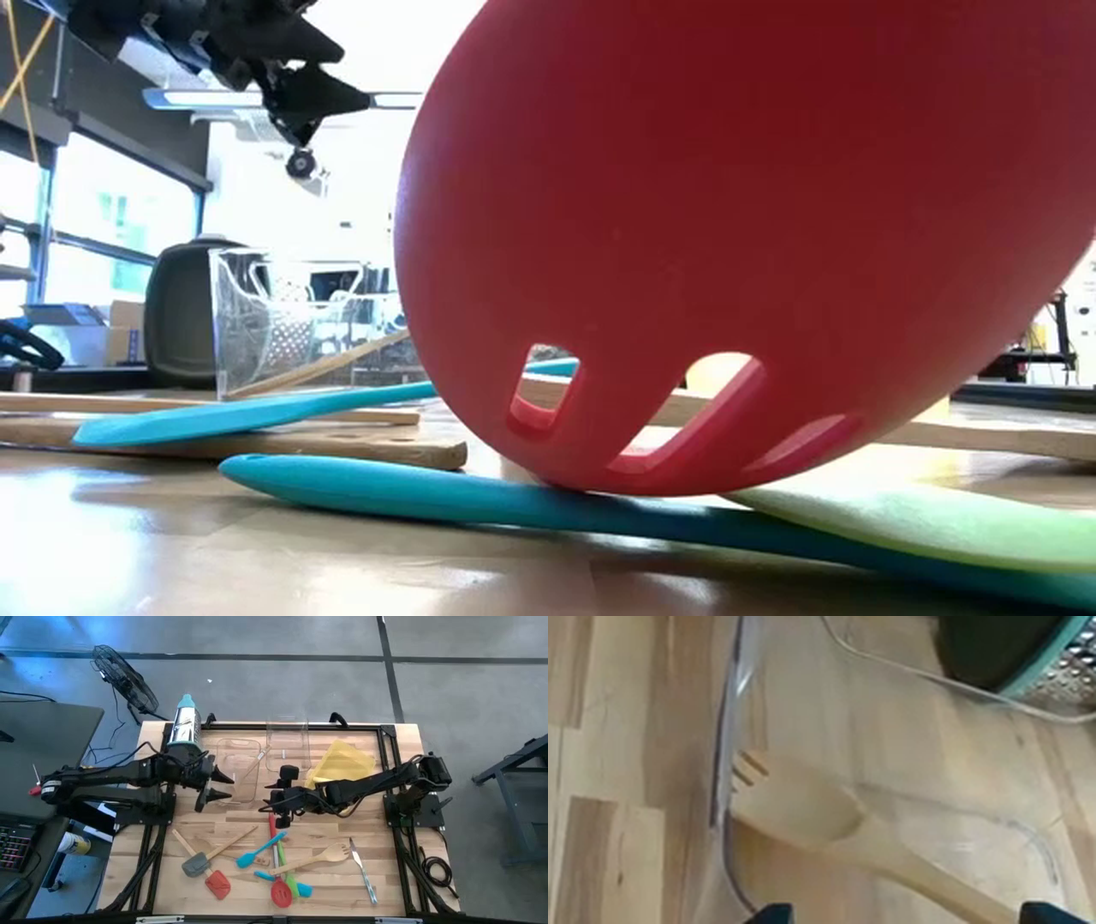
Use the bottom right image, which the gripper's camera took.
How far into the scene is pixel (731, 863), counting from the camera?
0.339 meters
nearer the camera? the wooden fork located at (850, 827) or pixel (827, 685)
the wooden fork located at (850, 827)
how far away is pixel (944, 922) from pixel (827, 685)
0.169 meters
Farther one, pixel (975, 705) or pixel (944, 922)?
pixel (975, 705)
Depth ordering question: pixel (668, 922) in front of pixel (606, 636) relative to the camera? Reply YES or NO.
YES
